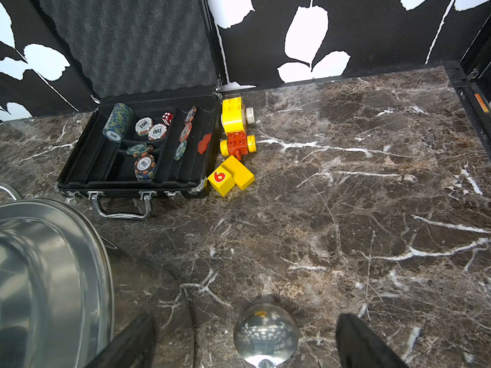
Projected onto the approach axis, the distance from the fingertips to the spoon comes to 0.093 meters.
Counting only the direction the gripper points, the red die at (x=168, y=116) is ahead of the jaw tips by 0.396 meters.
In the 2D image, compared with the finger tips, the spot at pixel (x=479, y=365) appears lower.
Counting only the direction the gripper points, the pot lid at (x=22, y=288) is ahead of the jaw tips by 0.045 meters.
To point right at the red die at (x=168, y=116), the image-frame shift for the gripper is up.
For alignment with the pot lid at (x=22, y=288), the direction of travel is left.
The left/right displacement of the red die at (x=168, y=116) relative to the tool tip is 0.152 meters to the left.
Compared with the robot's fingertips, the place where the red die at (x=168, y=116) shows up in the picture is higher.
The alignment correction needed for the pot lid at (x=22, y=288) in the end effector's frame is 0.153 meters to the left and 0.033 meters down.
